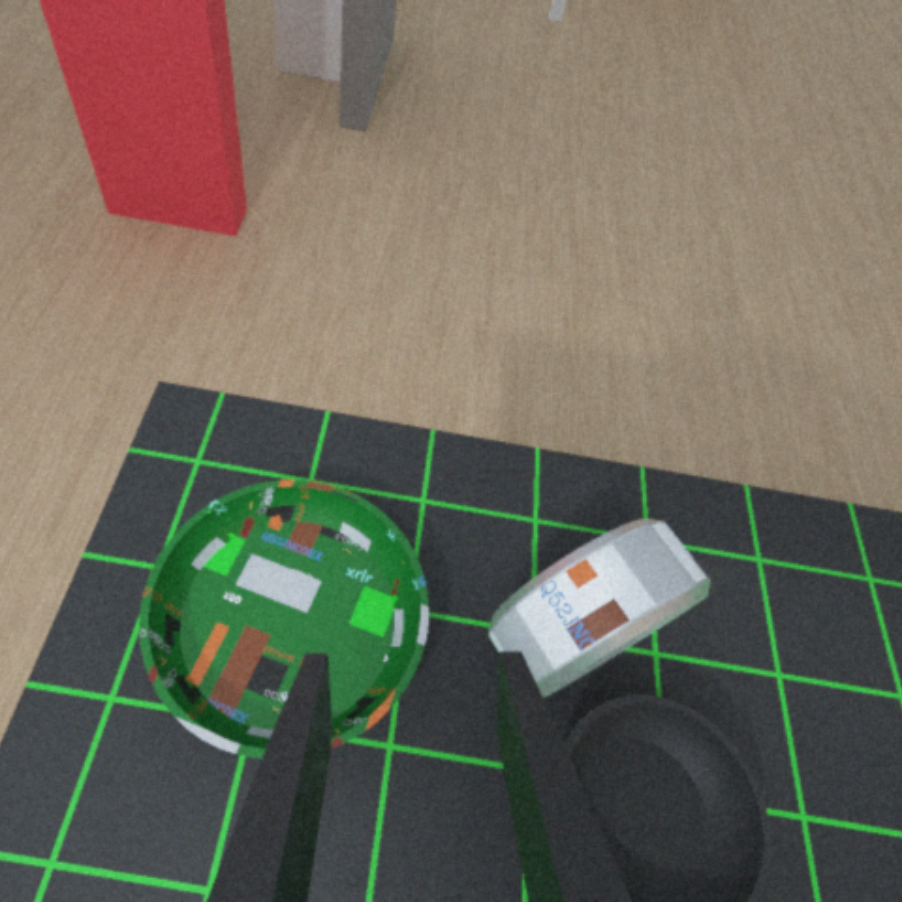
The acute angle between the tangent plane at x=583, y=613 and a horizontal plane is 34 deg.
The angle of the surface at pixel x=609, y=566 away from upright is 79 deg.
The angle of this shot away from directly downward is 34 deg.
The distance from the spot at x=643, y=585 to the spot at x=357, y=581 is 13.0cm.
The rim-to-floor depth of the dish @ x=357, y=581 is 1.8cm.
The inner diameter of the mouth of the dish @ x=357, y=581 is 11.3cm.
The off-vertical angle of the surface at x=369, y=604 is 90 deg.
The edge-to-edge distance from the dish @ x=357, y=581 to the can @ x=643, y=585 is 2.6cm.
